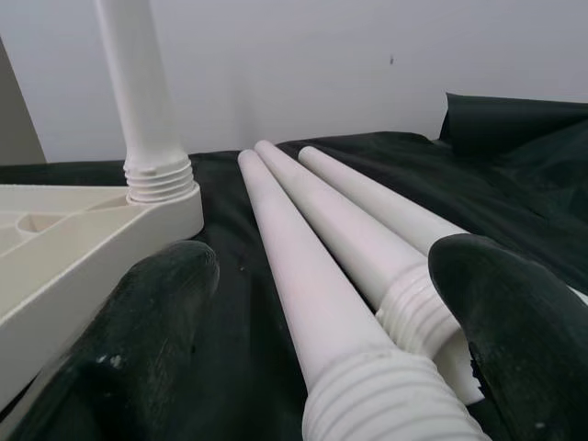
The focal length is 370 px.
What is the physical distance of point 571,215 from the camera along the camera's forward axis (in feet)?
0.802

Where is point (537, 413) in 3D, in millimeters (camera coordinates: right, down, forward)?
(40, 33, 61)

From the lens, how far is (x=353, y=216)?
203 millimetres

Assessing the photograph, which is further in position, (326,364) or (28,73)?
(28,73)

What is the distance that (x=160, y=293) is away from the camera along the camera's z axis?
0.223ft

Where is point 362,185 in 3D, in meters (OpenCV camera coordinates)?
(0.048, -0.020, 0.261)

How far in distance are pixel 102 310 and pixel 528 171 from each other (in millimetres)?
354

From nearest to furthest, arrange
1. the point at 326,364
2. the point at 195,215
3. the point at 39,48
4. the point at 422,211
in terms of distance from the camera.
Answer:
the point at 326,364, the point at 422,211, the point at 195,215, the point at 39,48

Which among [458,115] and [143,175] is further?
[458,115]

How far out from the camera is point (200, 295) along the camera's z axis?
8.4cm

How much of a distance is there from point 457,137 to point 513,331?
1.152 ft

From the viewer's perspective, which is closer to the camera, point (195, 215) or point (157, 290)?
point (157, 290)

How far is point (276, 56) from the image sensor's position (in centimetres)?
45.1

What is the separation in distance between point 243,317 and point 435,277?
0.107m

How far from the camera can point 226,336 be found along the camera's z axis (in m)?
0.164

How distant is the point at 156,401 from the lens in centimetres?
6.3

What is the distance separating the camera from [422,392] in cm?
8.6

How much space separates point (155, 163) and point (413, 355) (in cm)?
20.9

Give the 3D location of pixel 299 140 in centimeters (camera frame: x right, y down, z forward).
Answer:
(0.6, -9.6, 48.8)

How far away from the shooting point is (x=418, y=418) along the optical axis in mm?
79

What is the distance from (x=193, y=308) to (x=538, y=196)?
291mm

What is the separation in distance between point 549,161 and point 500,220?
0.431 ft

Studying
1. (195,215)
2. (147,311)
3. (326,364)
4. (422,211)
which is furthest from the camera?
(195,215)
